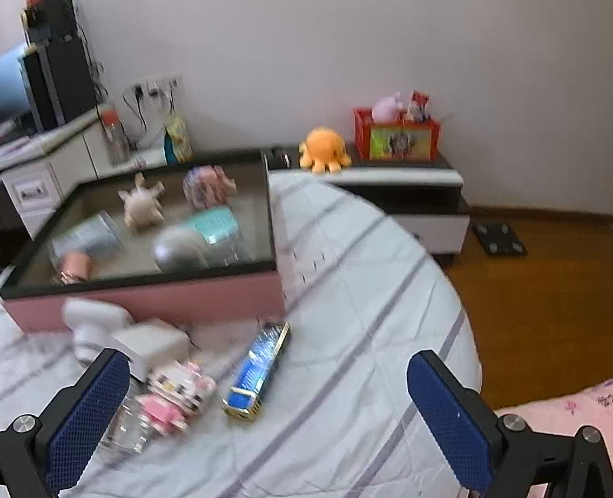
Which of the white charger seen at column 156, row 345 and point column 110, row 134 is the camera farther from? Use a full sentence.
Of the white charger seen at column 156, row 345 and point column 110, row 134, the camera is farther from point column 110, row 134.

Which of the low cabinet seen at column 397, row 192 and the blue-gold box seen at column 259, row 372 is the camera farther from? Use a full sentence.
Of the low cabinet seen at column 397, row 192 and the blue-gold box seen at column 259, row 372, the camera is farther from the low cabinet.

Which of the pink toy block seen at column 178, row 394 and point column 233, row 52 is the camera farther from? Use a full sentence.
Of the pink toy block seen at column 178, row 394 and point column 233, row 52, the camera is farther from point column 233, row 52.

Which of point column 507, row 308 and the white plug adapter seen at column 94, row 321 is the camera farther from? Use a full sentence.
Of point column 507, row 308 and the white plug adapter seen at column 94, row 321, the camera is farther from point column 507, row 308.

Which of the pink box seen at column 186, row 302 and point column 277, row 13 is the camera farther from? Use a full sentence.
Of the pink box seen at column 186, row 302 and point column 277, row 13, the camera is farther from point column 277, row 13.

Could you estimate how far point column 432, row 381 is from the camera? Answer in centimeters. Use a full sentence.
Relative to the camera, point column 432, row 381 sits at a depth of 9.1 cm.

